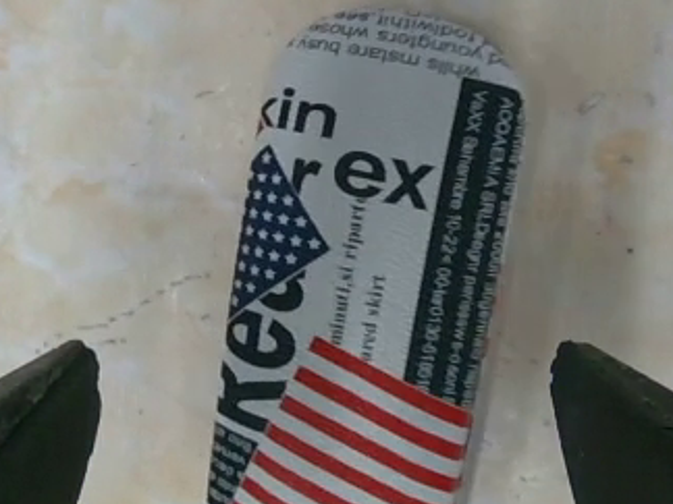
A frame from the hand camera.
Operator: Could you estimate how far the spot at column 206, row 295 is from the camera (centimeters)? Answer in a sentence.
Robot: The camera is separated from the spot at column 206, row 295 by 23.5 cm.
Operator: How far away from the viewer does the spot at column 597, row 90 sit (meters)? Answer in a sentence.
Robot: From the lens, the spot at column 597, row 90 is about 0.193 m away.
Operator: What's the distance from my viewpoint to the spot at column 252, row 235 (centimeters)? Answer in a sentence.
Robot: The spot at column 252, row 235 is at a depth of 18.6 cm.
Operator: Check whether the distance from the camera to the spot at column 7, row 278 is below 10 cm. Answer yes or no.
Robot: No
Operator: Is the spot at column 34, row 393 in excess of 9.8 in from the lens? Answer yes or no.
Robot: No
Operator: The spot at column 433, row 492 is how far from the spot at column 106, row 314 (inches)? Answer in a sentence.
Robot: The straight-line distance between the spot at column 106, row 314 and the spot at column 433, row 492 is 4.5 in.
